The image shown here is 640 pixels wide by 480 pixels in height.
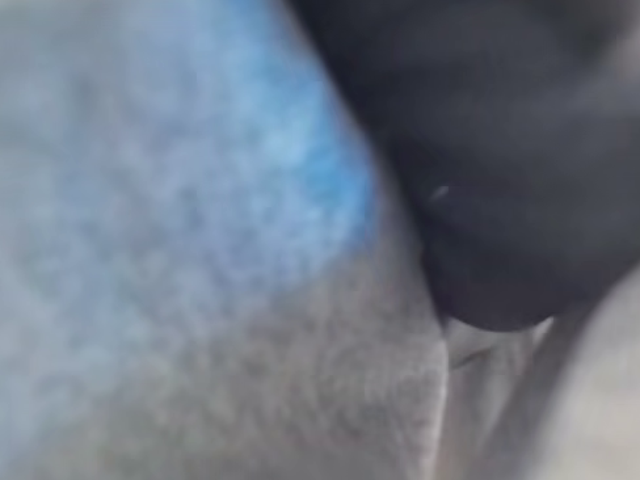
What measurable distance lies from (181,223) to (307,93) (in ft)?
0.093

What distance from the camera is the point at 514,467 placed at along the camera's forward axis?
0.073 meters

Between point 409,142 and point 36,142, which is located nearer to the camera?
point 36,142

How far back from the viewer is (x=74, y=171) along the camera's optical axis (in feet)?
0.154

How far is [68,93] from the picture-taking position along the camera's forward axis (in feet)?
0.154

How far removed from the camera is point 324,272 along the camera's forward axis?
0.061 m

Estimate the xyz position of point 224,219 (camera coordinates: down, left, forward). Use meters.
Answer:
(-0.003, 0.013, 0.055)

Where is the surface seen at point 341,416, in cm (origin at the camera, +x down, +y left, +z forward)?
(2.7, -0.3, 6.0)

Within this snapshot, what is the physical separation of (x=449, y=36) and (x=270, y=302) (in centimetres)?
4.2

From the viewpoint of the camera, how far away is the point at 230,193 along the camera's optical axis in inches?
2.29

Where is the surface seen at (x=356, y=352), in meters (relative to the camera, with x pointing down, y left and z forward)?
(0.018, -0.006, 0.065)

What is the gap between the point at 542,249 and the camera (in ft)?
0.234

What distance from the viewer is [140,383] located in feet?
0.140

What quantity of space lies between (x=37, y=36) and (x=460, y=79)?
5.2 cm

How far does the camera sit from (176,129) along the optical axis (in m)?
0.055

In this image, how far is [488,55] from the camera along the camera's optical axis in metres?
0.060

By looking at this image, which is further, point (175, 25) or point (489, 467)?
point (489, 467)

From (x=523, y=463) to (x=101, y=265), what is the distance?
79 millimetres

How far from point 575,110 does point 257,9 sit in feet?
0.148
